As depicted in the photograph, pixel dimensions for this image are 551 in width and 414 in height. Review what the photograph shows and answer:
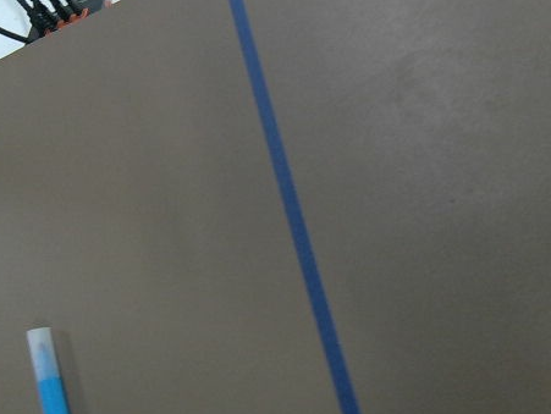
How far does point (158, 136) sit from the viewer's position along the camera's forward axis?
399 millimetres

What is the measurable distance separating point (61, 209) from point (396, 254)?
242mm

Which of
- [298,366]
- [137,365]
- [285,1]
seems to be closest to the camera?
[298,366]

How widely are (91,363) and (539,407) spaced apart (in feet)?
0.88

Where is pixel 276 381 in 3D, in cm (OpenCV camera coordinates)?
(0.1, 10.3, 33.1)

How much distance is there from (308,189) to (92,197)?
16.1 centimetres

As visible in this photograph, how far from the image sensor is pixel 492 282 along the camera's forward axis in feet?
1.02

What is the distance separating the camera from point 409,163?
1.120ft

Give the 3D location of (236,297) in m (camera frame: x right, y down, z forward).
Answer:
(-0.025, 0.057, 0.351)

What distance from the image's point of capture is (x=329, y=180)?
0.35 m

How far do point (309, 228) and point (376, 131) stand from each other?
0.239 feet

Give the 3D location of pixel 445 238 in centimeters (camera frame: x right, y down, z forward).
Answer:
(9.5, 1.8, 32.5)

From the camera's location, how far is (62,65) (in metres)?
0.44

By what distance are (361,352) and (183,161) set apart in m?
0.17

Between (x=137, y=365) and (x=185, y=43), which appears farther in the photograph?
(x=185, y=43)

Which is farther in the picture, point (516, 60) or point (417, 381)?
point (516, 60)

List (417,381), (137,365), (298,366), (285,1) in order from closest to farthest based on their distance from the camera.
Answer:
(417,381) < (298,366) < (137,365) < (285,1)

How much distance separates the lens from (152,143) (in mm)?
399

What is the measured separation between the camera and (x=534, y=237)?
31.2cm

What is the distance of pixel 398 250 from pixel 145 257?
6.53 inches

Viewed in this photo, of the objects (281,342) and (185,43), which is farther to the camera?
(185,43)

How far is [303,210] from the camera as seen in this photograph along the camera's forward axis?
1.158 ft

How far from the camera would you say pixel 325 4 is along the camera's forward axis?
386 mm
